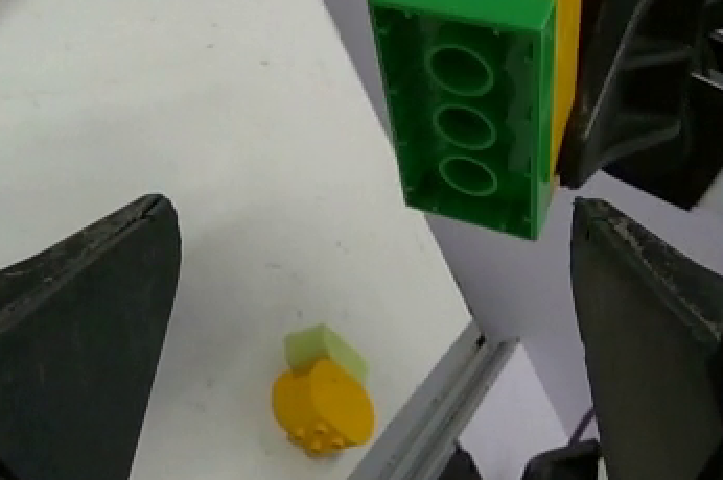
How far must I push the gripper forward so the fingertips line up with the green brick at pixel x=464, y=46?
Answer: 1.9 cm.
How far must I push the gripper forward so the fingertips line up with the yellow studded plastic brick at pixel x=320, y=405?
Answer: 9.5 cm.
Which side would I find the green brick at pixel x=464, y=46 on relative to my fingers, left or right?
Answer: Right.
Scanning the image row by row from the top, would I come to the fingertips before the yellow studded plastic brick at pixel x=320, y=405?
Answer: Yes.
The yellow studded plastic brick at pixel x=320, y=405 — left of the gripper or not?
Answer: Yes.
